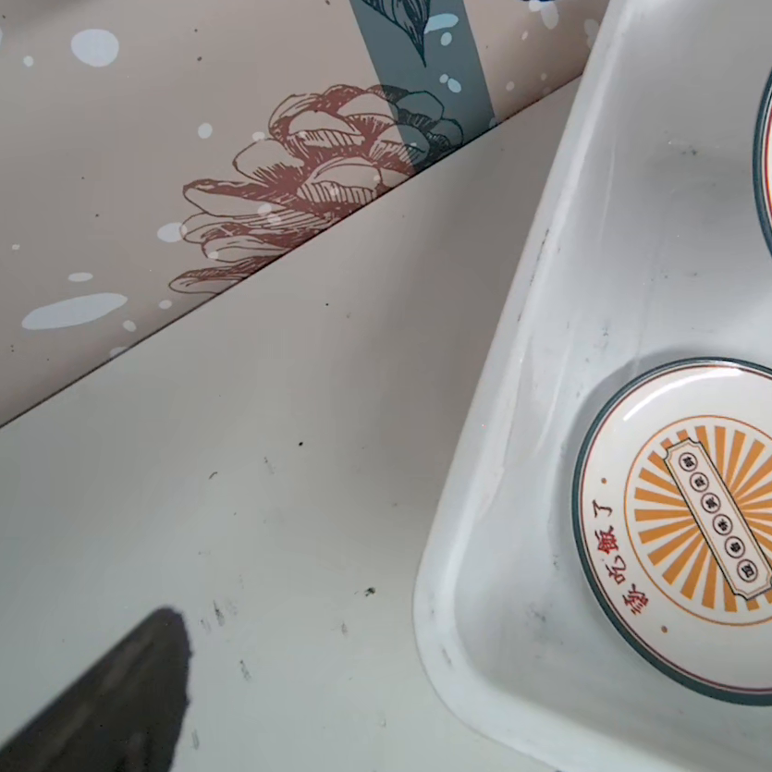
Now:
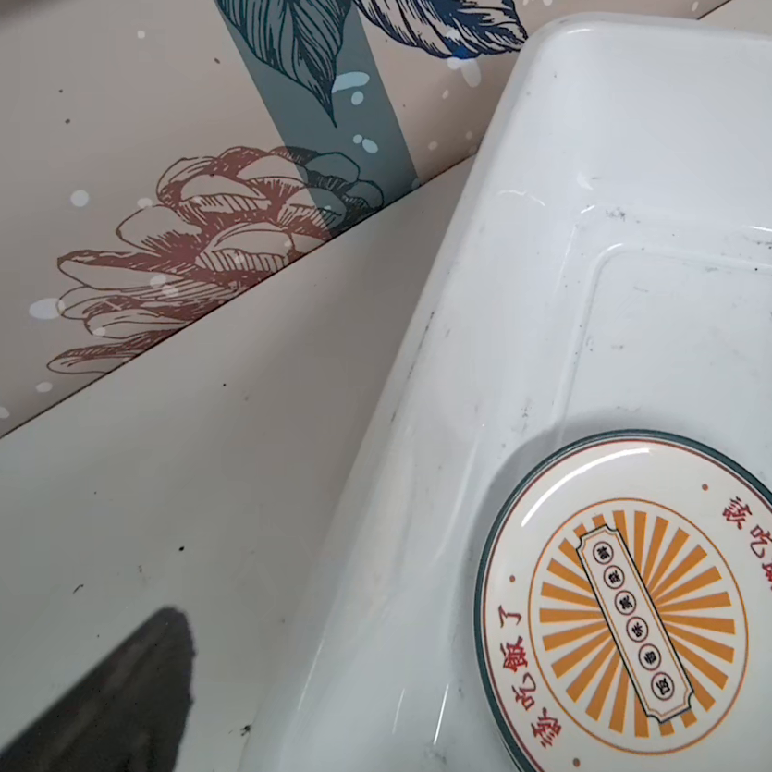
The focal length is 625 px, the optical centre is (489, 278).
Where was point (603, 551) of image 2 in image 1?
[688, 460]
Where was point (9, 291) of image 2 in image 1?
[143, 215]
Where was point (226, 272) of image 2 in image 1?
[322, 203]
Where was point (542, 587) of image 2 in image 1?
[634, 490]
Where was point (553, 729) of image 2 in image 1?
[641, 600]
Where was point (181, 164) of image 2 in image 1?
[291, 100]
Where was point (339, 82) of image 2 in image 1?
[431, 23]
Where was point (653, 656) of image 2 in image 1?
[737, 547]
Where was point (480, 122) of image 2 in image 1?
[554, 63]
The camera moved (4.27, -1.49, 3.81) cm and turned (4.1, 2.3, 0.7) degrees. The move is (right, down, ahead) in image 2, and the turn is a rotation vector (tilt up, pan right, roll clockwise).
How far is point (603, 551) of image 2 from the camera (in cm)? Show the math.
Match in image 1: (688, 460)
Lens distortion: small, but non-square pixels can throw off triangulation
Estimated depth: about 35.1 cm
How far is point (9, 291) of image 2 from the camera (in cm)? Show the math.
Match in image 1: (143, 215)
Lens distortion: small
With the camera's turn undone = (143, 215) rotated by (-4.1, -2.3, -0.7) degrees = (111, 263)
Disparity in x = 111 - 9 = 102 px
Pixels from centre = 111 - 489 = -378 px
Depth = (focal length * move right - pixels from centre * move ahead) / disparity = (625 * 4.27 - (-378) * 3.81) / 102 = (2668.75 - (-1440.18)) / 102 = 4108.93 / 102 = 40.3 cm
